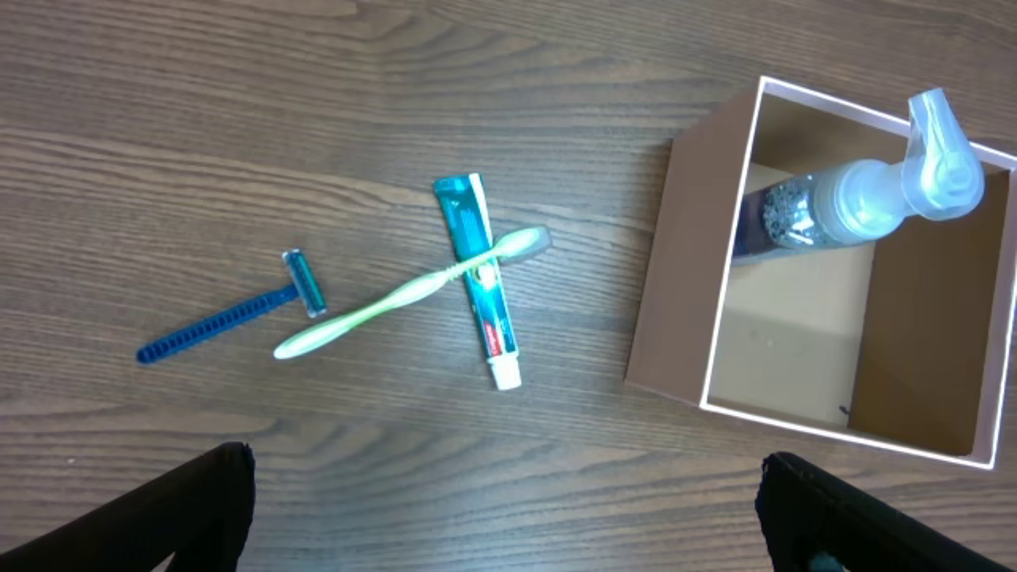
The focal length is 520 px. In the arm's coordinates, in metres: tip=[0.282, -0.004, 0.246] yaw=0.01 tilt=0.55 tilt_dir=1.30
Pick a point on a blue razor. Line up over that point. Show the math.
Blue razor: at (185, 339)
Going straight down, the gripper lands at: (442, 364)
Offset right in the picture ≈ -0.158 m
Offset up in the picture ≈ 0.015 m
Picture right, in the arm's axes = (cos(yaw), sin(yaw)) = (cos(0.01), sin(0.01)) = (1.000, 0.010)
Picture up, in the arm's axes = (-sin(yaw), cos(yaw)) = (-0.010, 1.000)
Move = offset right × picture right + offset up × picture up = -0.158 × (1.000, 0.010) + 0.015 × (-0.010, 1.000) = (-0.158, 0.013) m
Goal = tip + move = (0.282, -0.004) + (-0.158, 0.013) = (0.124, 0.009) m
Distance to move = √((-0.158)² + 0.013²) = 0.159 m
Lined up already (within 0.02 m)? 0.159 ≥ 0.02, so no
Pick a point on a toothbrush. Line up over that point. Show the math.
Toothbrush: at (525, 243)
Going straight down, the gripper lands at: (442, 364)
Offset right in the picture ≈ 0.051 m
Offset up in the picture ≈ 0.079 m
Picture right, in the arm's axes = (cos(yaw), sin(yaw)) = (cos(0.01), sin(0.01)) = (1.000, 0.010)
Picture up, in the arm's axes = (-sin(yaw), cos(yaw)) = (-0.010, 1.000)
Move = offset right × picture right + offset up × picture up = 0.051 × (1.000, 0.010) + 0.079 × (-0.010, 1.000) = (0.050, 0.080) m
Goal = tip + move = (0.282, -0.004) + (0.050, 0.080) = (0.332, 0.076) m
Distance to move = √(0.050² + 0.080²) = 0.094 m
Lined up already (within 0.02 m)? 0.094 ≥ 0.02, so no
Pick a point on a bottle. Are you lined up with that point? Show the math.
Bottle: at (835, 207)
Going straight down, the gripper lands at: (442, 364)
Offset right in the picture ≈ 0.187 m
Offset up in the picture ≈ 0.087 m
Picture right, in the arm's axes = (cos(yaw), sin(yaw)) = (cos(0.01), sin(0.01)) = (1.000, 0.010)
Picture up, in the arm's axes = (-sin(yaw), cos(yaw)) = (-0.010, 1.000)
Move = offset right × picture right + offset up × picture up = 0.187 × (1.000, 0.010) + 0.087 × (-0.010, 1.000) = (0.186, 0.089) m
Goal = tip + move = (0.282, -0.004) + (0.186, 0.089) = (0.468, 0.085) m
Distance to move = √(0.186² + 0.089²) = 0.206 m
Lined up (within 0.02 m)? 0.206 ≥ 0.02, so no
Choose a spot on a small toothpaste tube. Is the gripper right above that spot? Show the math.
Small toothpaste tube: at (456, 189)
Going straight down, the gripper lands at: (442, 364)
Offset right in the picture ≈ 0.006 m
Offset up in the picture ≈ 0.117 m
Picture right, in the arm's axes = (cos(yaw), sin(yaw)) = (cos(0.01), sin(0.01)) = (1.000, 0.010)
Picture up, in the arm's axes = (-sin(yaw), cos(yaw)) = (-0.010, 1.000)
Move = offset right × picture right + offset up × picture up = 0.006 × (1.000, 0.010) + 0.117 × (-0.010, 1.000) = (0.005, 0.117) m
Goal = tip + move = (0.282, -0.004) + (0.005, 0.117) = (0.287, 0.113) m
Distance to move = √(0.005² + 0.117²) = 0.117 m
Lined up (within 0.02 m)? 0.117 ≥ 0.02, so no
